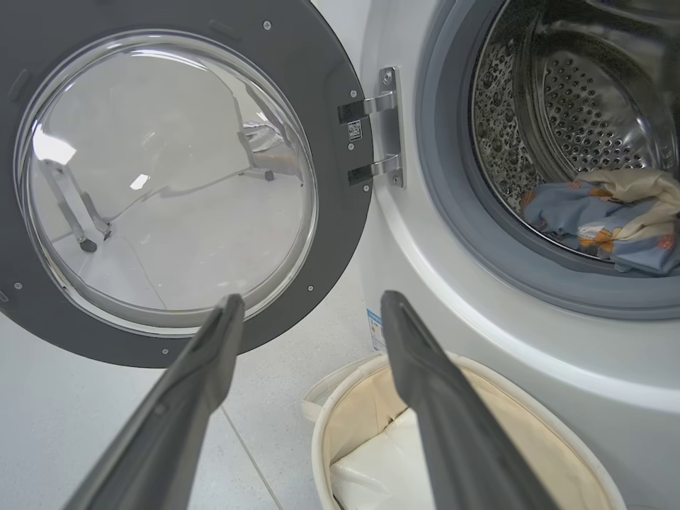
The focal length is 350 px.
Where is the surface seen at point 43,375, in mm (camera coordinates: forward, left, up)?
(842, 786, -322)

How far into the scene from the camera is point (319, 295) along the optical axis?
1.647 feet

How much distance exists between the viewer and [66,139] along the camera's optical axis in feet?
0.996

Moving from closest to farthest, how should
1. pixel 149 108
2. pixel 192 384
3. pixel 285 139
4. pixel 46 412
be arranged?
pixel 192 384, pixel 149 108, pixel 285 139, pixel 46 412

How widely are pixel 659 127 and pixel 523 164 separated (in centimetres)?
19.7

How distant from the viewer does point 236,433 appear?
0.636m

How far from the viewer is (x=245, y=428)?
642 millimetres

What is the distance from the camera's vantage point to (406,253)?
0.509 meters

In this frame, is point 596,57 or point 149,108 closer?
point 149,108

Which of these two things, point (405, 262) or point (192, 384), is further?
point (405, 262)

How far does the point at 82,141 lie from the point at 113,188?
52 millimetres

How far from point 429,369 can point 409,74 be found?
15.64 inches

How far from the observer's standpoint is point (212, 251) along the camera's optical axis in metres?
0.414

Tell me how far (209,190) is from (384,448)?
0.410 meters

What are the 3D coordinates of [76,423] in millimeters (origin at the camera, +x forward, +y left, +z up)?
(707, 581, -373)

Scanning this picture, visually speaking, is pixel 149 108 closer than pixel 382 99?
Yes

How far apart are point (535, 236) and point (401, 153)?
0.630 ft

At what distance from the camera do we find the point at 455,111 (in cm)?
41.5

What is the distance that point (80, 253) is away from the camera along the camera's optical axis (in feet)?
1.128

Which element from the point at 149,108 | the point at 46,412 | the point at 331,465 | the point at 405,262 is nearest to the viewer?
the point at 149,108

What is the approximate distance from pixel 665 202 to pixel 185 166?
1.599 feet

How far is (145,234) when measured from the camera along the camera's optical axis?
37.2 cm

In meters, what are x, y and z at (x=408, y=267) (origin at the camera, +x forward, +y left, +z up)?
(0.517, -0.097, -0.018)
